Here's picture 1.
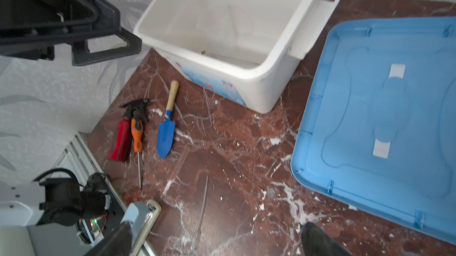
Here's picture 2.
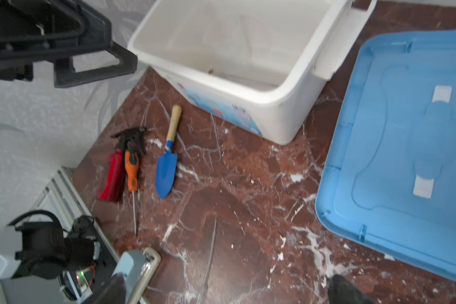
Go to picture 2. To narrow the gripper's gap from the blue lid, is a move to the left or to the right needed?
right
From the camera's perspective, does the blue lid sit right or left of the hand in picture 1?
right
